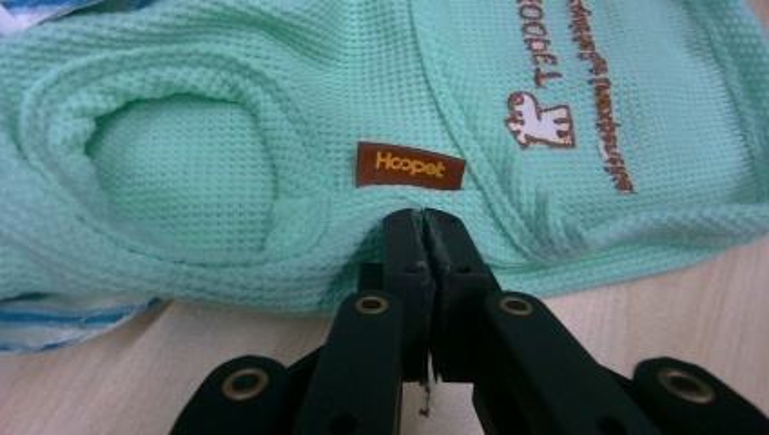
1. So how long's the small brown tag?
1.1 in
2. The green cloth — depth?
3.9 in
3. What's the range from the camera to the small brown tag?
3.9 in
